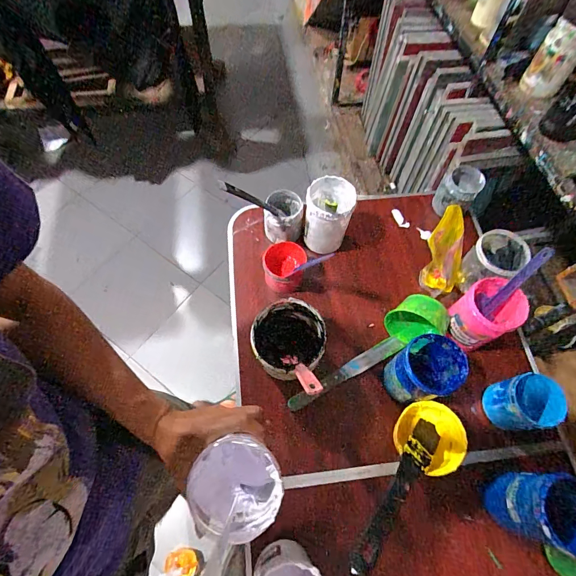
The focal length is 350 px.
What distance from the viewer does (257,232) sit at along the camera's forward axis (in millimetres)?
854

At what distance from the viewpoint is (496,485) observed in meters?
0.54

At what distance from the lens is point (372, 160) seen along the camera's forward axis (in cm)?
170.5

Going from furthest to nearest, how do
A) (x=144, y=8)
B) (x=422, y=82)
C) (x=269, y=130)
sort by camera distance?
(x=269, y=130) > (x=422, y=82) > (x=144, y=8)

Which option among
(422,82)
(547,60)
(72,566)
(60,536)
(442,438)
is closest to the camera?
(60,536)

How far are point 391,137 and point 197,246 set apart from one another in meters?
1.02

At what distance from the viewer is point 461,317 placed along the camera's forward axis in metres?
0.64

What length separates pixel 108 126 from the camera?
4.748 feet

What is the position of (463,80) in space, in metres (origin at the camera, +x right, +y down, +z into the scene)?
(0.566, -0.671, 1.139)

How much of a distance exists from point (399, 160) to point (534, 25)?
700mm

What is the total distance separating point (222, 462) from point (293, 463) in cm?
24.2

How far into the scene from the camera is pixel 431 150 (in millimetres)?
1241

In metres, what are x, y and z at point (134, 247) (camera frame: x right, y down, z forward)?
(-0.727, -0.190, 1.674)

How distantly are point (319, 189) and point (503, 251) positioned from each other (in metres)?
0.39

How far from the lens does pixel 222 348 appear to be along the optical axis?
4.985 ft

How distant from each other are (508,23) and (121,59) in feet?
3.73

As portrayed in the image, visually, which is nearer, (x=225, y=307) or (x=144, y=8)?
(x=144, y=8)

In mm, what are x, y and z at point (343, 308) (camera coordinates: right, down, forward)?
(119, 43, 747)

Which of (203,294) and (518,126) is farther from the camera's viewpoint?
(203,294)

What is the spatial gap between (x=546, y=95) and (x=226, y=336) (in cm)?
132.3

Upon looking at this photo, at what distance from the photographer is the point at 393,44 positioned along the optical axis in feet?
4.70

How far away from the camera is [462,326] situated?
63.8 cm

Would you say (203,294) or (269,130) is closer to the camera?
(203,294)
